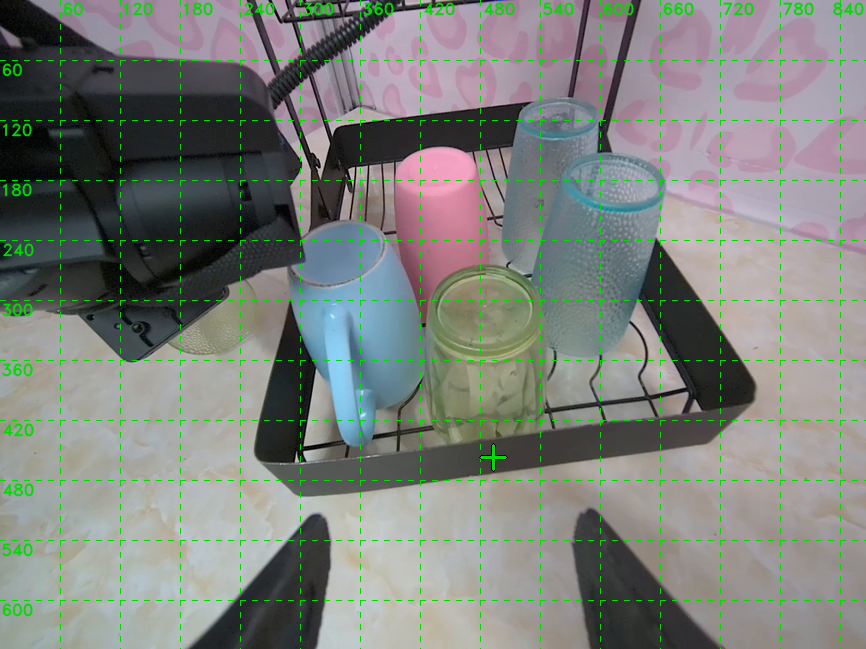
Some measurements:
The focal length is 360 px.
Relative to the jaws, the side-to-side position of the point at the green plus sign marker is 2.9 centimetres to the right.
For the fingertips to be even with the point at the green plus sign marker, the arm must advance 9.6 centimetres.
